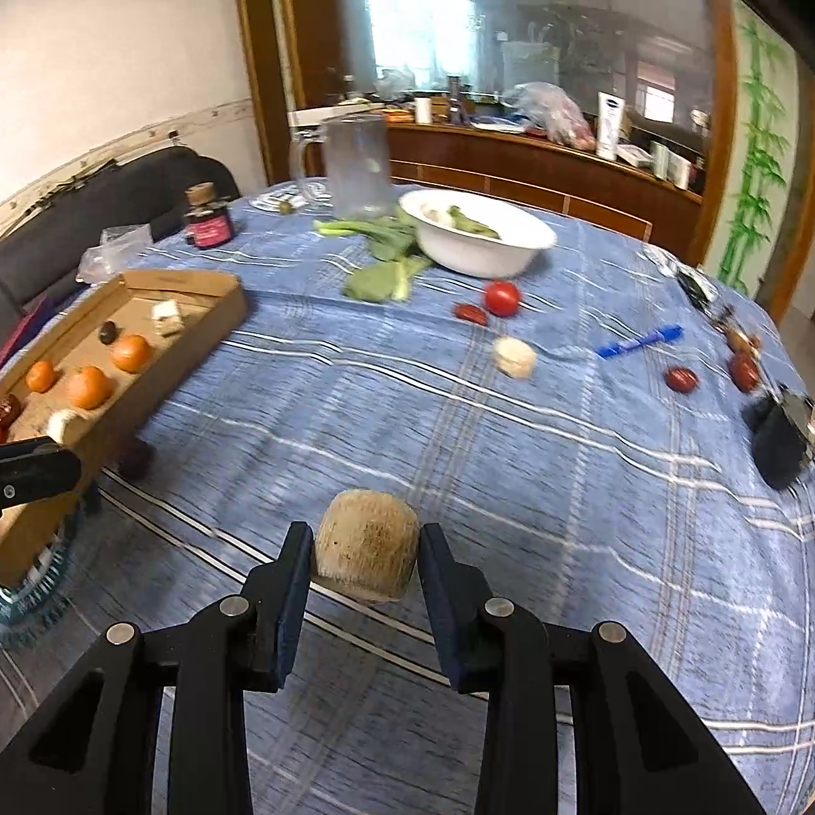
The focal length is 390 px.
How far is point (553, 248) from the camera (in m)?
0.372
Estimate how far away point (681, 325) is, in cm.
27.7
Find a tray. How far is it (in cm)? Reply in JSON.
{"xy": [118, 301], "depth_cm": 36.5}
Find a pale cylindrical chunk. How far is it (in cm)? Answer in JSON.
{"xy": [368, 533], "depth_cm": 10.9}
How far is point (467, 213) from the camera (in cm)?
35.8
